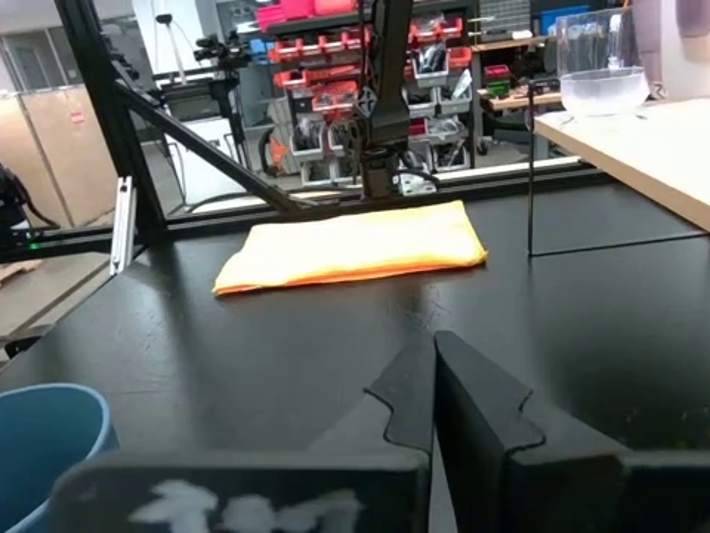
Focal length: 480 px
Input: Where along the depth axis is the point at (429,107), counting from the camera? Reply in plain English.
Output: The range from the camera to the point at (429,107) is 2.08 m.
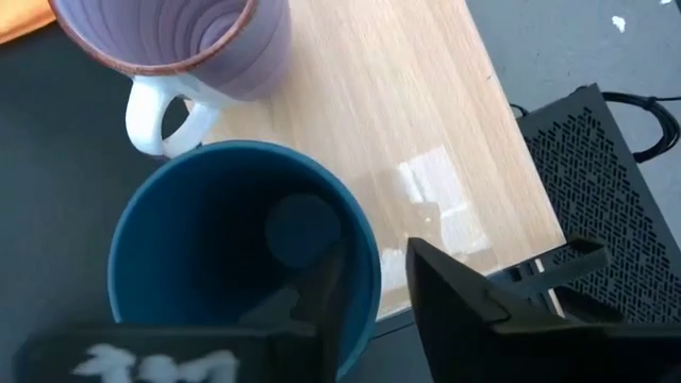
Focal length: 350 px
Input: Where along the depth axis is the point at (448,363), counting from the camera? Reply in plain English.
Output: The range from the camera to the point at (448,363) is 0.07 m.
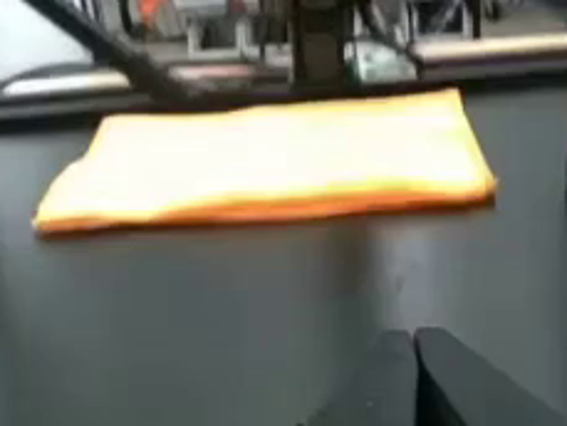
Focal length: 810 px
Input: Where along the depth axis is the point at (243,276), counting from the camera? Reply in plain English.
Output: The range from the camera to the point at (243,276) is 0.45 m.
